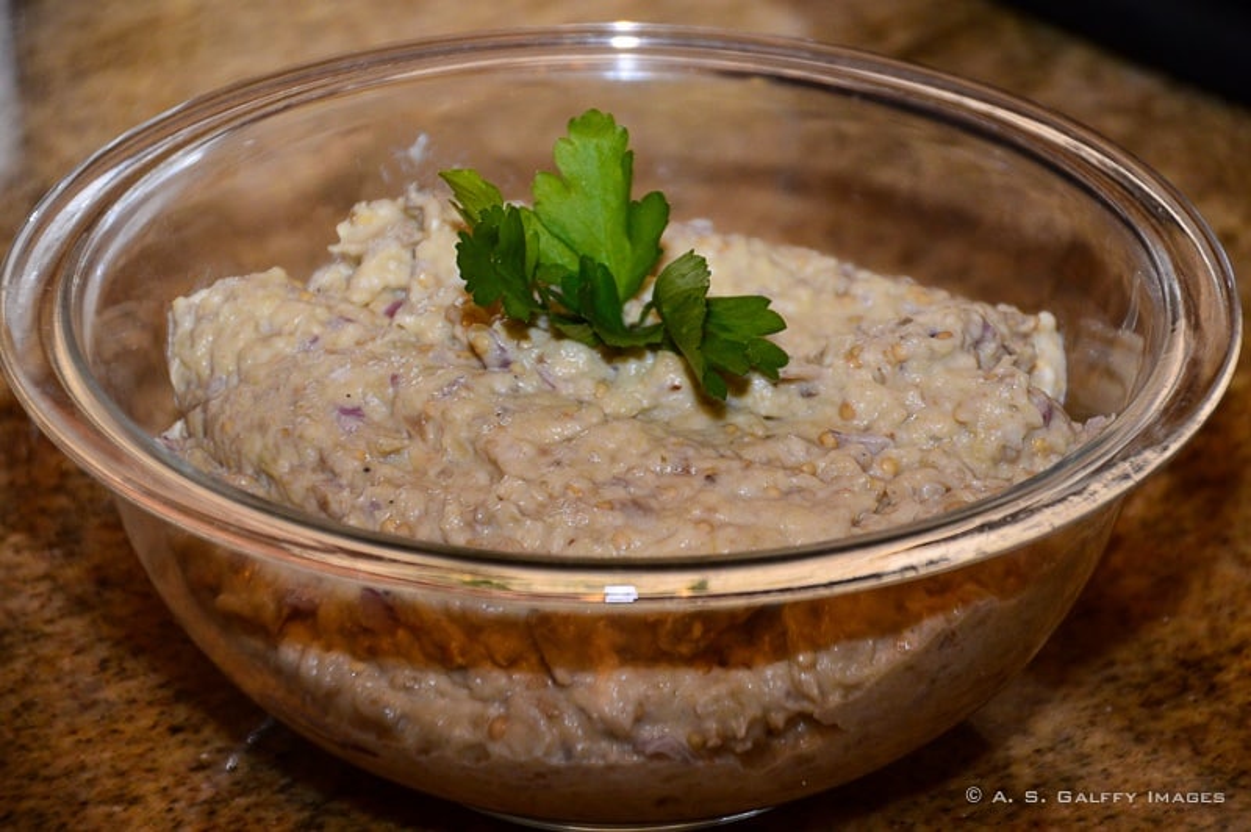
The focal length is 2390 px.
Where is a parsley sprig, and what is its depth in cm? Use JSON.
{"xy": [605, 263], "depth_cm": 40.7}
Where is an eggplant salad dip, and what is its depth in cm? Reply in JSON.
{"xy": [607, 484], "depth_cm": 35.9}
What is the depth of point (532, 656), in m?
0.340
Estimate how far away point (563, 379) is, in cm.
38.9
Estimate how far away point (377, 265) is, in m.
0.413
